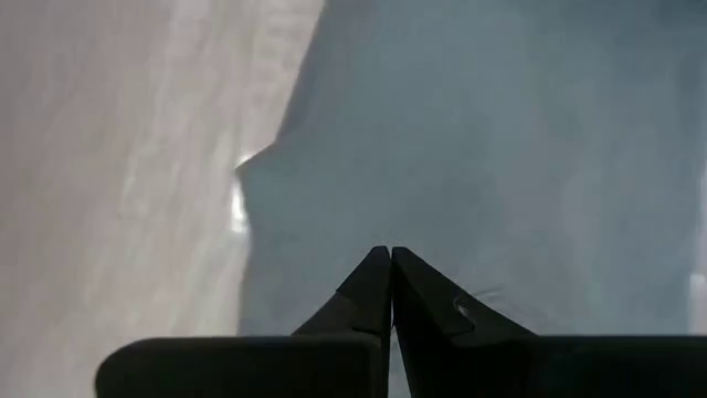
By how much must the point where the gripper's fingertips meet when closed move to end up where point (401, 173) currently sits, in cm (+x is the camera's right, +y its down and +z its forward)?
(1.4, -3.5, 8.1)

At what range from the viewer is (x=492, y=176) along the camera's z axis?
19.1cm

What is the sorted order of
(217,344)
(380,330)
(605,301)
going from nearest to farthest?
(217,344)
(380,330)
(605,301)

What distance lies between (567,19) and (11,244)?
33.2 centimetres

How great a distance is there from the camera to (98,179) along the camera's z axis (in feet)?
0.628

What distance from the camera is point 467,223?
0.187 meters

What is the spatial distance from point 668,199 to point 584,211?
0.184 feet

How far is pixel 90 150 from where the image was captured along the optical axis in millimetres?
191

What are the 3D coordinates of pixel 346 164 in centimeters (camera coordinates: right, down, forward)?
(-0.5, -2.0, 19.0)

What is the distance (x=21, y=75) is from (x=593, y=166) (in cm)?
31.3

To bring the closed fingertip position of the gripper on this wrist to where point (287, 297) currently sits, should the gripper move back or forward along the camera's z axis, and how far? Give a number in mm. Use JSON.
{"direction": "forward", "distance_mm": 77}

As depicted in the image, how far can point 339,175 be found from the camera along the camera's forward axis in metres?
0.190

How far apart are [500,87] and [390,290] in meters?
0.162

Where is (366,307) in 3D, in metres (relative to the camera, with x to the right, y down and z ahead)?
(0.002, 0.020, 0.068)

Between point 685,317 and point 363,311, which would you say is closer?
point 363,311

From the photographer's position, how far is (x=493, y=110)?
0.196 metres

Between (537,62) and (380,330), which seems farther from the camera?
(537,62)

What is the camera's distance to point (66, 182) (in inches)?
7.48

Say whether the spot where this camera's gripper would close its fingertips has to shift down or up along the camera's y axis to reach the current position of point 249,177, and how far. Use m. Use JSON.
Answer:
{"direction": "up", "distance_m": 0.033}

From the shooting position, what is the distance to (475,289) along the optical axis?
18.5 cm

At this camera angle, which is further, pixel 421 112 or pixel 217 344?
pixel 421 112

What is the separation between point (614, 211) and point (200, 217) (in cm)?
22.6

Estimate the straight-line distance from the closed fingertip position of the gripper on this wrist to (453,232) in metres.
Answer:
0.087

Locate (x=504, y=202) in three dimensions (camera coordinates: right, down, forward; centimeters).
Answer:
(7.8, 0.0, 18.9)

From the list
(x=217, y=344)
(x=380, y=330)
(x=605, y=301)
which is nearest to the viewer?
(x=217, y=344)

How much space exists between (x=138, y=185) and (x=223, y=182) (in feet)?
0.149

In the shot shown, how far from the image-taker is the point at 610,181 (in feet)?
0.639
